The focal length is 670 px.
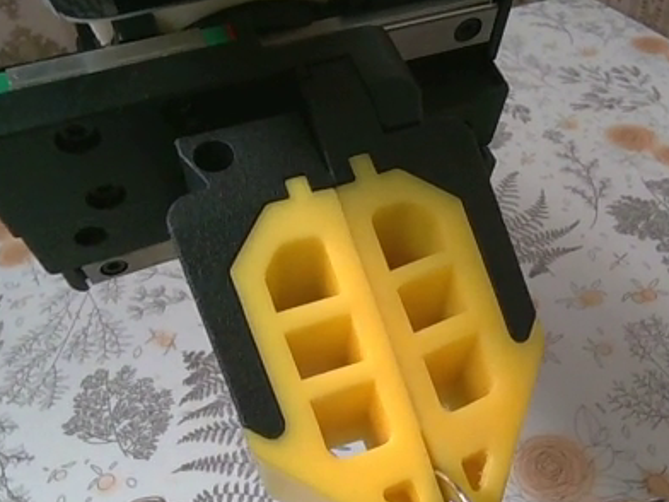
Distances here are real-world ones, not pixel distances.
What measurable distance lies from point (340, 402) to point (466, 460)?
22 mm

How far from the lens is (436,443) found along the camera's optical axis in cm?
10.1

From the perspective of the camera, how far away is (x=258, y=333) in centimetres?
10.0

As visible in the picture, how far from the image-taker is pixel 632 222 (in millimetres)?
457

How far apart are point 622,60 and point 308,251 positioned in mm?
632

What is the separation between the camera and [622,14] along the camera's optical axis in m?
0.72

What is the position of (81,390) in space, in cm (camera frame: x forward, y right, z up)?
(39.9, -14.6, -8.1)

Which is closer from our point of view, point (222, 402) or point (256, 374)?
point (256, 374)

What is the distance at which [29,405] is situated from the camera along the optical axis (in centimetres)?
39.4

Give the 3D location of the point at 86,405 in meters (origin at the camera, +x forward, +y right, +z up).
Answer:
(0.389, -0.140, -0.088)

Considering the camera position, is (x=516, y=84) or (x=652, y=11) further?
(x=652, y=11)

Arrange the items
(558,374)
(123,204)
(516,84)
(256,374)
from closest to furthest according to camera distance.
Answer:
1. (256,374)
2. (123,204)
3. (558,374)
4. (516,84)

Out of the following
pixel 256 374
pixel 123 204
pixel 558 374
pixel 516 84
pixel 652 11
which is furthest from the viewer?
pixel 652 11

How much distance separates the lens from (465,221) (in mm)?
109

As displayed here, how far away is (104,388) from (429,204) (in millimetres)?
335

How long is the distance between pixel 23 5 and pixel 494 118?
0.63 metres

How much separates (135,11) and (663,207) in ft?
1.46

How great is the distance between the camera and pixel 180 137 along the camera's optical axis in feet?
0.38

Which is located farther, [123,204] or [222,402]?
[222,402]

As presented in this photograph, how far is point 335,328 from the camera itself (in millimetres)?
104

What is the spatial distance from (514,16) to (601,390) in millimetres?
510

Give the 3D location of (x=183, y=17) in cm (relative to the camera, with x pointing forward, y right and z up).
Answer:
(12.0, -2.5, 3.9)

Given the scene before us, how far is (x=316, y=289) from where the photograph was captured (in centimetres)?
11.4
